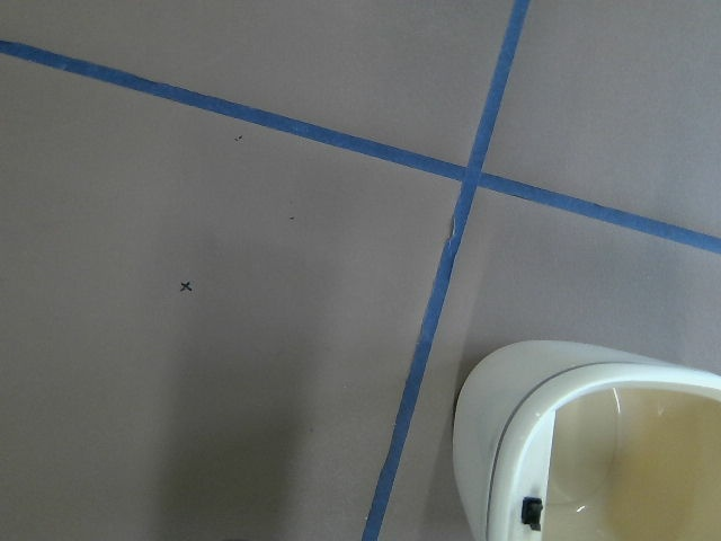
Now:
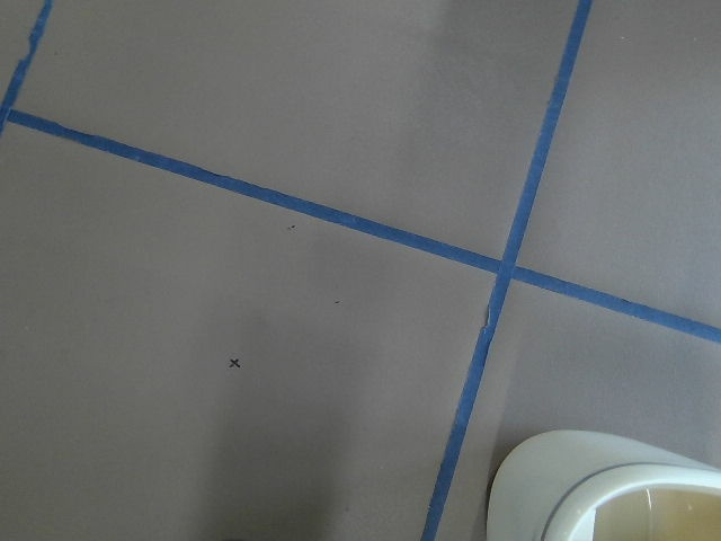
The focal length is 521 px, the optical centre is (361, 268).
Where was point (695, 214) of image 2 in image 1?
[674, 110]
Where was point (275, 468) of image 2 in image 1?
[235, 392]
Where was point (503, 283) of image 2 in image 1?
[468, 191]
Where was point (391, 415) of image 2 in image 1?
[353, 333]
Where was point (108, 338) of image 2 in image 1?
[49, 266]
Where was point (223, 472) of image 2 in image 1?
[181, 398]
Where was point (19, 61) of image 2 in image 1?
out of view
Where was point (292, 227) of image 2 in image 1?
[239, 138]
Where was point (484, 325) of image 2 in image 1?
[449, 236]
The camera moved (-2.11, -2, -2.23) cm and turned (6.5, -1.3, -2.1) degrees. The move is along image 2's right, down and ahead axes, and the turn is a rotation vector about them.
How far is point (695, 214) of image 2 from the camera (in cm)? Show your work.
Match in image 1: (674, 110)
Lens distortion: small
With the camera's turn undone = (674, 110) rotated by (-6.5, 1.3, 2.1) degrees = (686, 182)
Parallax in y = 182 − 214 = -32 px
Pixels from centre = 182 − 268 = -86 px
Depth = (focal length × move down − pixels from centre × move ahead) ÷ parallax = (521 × (-2) − (-86) × (-2.23)) ÷ (-32) = (-1042 − 191.78) ÷ (-32) = -1233.78 ÷ (-32) = 38.6 cm
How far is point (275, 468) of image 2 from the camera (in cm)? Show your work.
Match in image 1: (235, 392)
Lens distortion: small
With the camera's turn undone = (235, 392) rotated by (-6.5, 1.3, 2.1) degrees = (238, 451)
Parallax in x = 238 − 275 = -37 px
Pixels from centre = 238 − 361 = -123 px
Depth = (focal length × move right − pixels from centre × move ahead) ÷ parallax = (521 × (-2.11) − (-123) × (-2.23)) ÷ (-37) = (-1099.31 − 274.29) ÷ (-37) = -1373.6 ÷ (-37) = 37.1 cm
